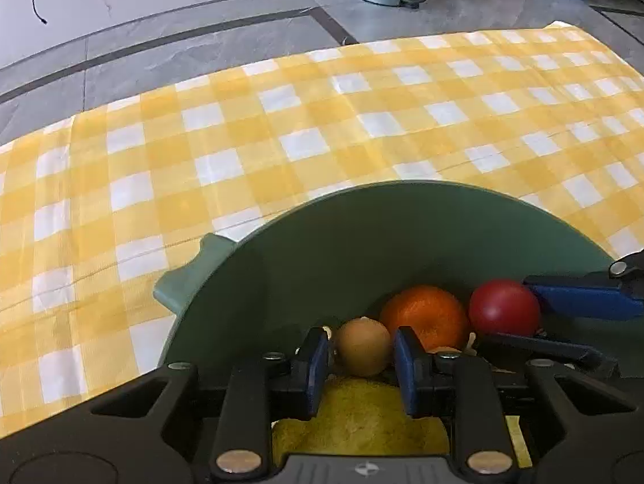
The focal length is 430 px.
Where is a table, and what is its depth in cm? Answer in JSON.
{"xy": [135, 174], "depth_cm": 25.6}
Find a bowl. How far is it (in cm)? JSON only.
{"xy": [364, 226], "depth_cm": 17.3}
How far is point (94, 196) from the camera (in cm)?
24.0
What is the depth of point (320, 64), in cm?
35.4
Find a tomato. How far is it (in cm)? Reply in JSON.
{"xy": [503, 309], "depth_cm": 16.5}
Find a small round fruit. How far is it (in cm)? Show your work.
Location: (363, 346)
Endpoints: (362, 317), (362, 377)
Apparent span = 377 - 317 = 60 px
Actual span ~ 2.3 cm
Depth = focal length * actual span / apparent span = 430 * 2.3 / 60 = 16.5 cm
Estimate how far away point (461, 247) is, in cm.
19.2
